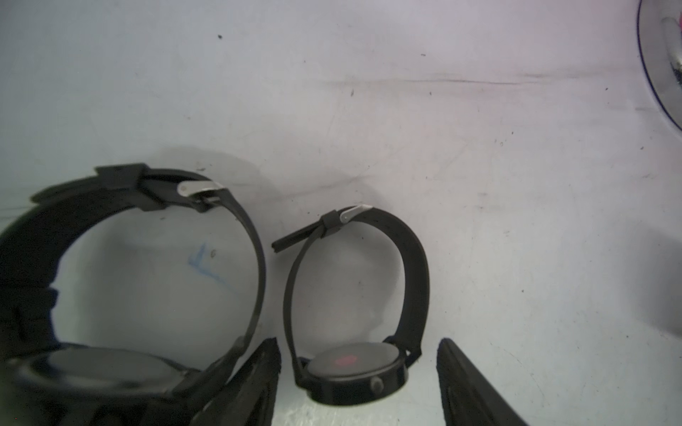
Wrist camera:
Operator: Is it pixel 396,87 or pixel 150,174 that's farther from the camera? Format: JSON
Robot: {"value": "pixel 396,87"}
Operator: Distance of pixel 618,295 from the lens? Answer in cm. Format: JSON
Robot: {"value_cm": 21.5}
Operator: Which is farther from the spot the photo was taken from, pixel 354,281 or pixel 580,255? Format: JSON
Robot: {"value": "pixel 580,255"}
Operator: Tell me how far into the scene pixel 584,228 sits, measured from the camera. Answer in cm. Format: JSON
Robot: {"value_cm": 21.9}
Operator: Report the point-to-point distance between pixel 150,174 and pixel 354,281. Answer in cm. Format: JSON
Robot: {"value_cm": 12.3}
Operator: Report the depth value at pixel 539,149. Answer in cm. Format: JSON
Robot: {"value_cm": 22.3}
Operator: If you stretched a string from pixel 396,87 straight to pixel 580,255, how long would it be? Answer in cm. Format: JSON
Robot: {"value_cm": 21.3}
